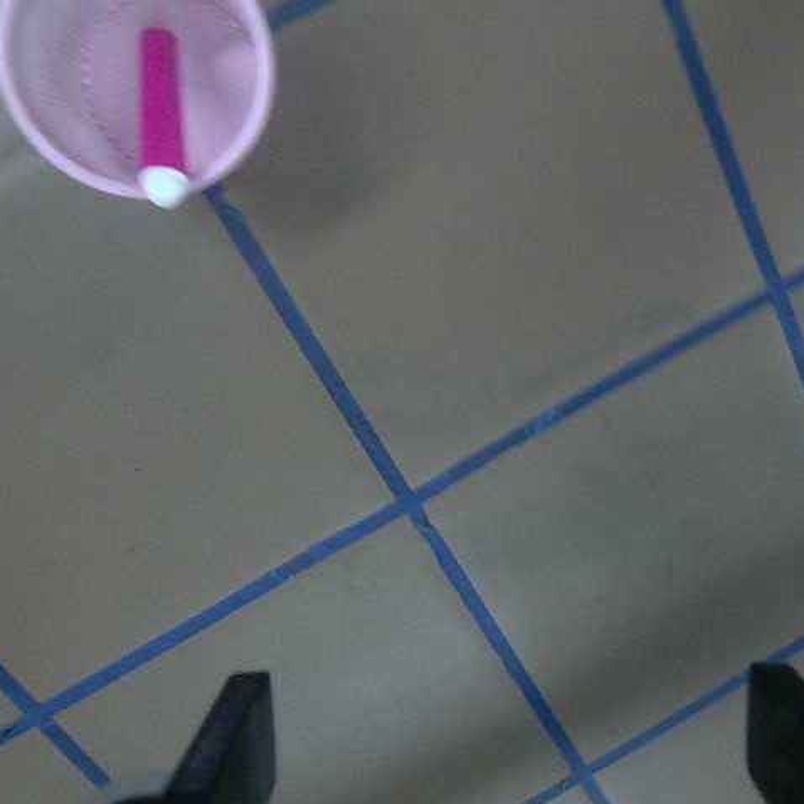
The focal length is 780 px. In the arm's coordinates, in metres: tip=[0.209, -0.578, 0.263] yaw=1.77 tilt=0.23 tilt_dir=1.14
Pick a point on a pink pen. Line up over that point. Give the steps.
Pink pen: at (162, 177)
Spot straight below the gripper: (374, 392)
Gap right in the picture ≈ -0.078 m
Gap up in the picture ≈ 0.107 m
Picture right, in the arm's axes = (cos(yaw), sin(yaw)) = (cos(1.77), sin(1.77)) = (-0.198, 0.980)
Picture up, in the arm's axes = (-sin(yaw), cos(yaw)) = (-0.980, -0.198)
Move = gap right * picture right + gap up * picture up = -0.078 * (-0.198, 0.980) + 0.107 * (-0.980, -0.198) = (-0.089, -0.098) m
Target = tip + move = (0.209, -0.578) + (-0.089, -0.098) = (0.120, -0.676) m
Length of the move = sqrt((-0.089)^2 + (-0.098)^2) = 0.132 m
Lined up before the move (within 0.02 m)? 0.132 >= 0.02, so no
